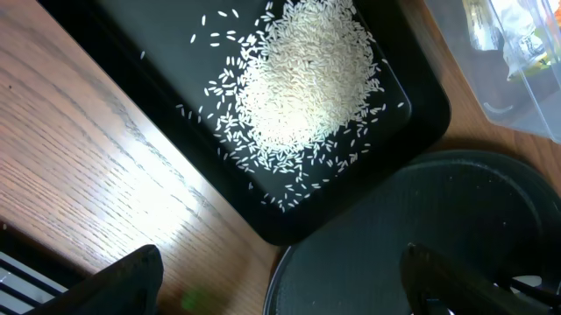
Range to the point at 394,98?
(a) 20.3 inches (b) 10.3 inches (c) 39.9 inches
b
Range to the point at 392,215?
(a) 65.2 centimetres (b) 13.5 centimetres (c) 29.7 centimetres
c
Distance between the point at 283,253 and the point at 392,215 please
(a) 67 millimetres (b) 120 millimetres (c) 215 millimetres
b
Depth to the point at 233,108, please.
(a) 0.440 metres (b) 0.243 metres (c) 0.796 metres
b
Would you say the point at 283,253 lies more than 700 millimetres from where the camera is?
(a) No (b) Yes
a
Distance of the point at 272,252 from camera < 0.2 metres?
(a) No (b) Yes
a
